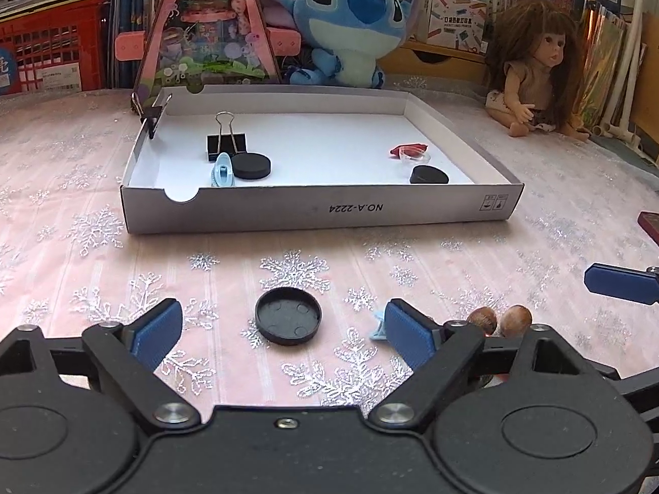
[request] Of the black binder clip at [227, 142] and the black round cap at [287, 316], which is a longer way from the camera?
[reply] The black binder clip.
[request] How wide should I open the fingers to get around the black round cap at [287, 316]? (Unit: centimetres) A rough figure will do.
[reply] 3 centimetres.
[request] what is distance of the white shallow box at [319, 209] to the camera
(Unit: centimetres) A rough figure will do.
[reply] 24 centimetres.
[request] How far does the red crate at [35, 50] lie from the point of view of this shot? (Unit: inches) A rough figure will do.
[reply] 16 inches.
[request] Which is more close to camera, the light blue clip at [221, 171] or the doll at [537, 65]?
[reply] The light blue clip.
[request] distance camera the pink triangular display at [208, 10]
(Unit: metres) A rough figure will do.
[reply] 0.38 metres.
